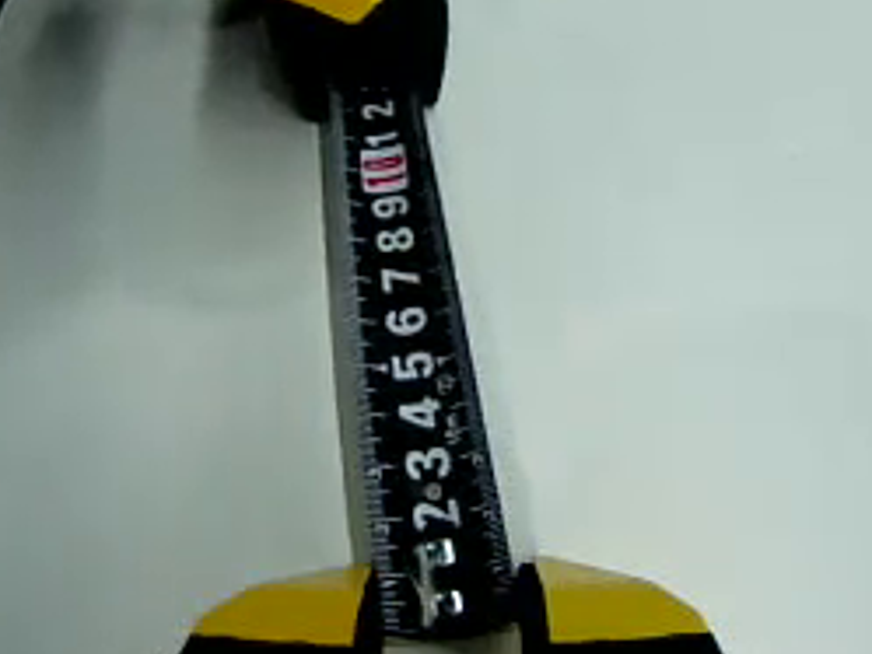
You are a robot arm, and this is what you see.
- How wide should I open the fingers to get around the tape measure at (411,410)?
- roughly 0.025m
